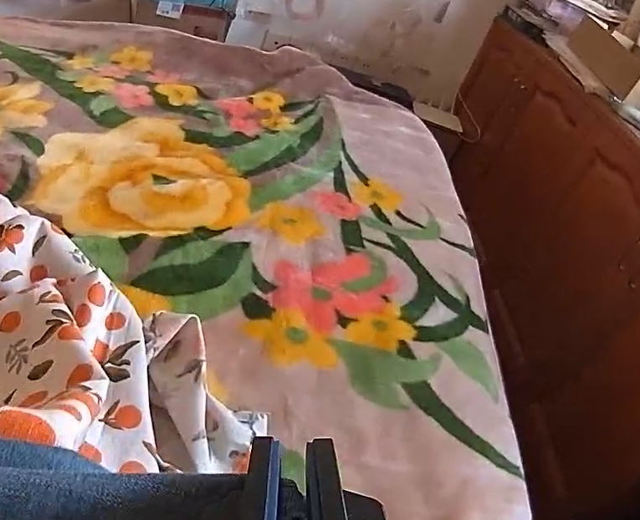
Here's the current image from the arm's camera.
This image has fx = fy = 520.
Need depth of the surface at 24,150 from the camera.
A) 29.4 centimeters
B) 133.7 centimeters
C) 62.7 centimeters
C
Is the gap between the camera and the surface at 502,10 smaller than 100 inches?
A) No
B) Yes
B
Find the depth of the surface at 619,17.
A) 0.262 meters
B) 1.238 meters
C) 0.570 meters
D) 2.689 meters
B
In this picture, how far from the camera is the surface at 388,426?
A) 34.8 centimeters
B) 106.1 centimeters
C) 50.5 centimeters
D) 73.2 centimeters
C
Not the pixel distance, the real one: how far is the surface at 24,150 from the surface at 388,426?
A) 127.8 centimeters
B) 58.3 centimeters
B
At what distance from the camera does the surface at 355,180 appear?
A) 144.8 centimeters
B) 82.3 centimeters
B
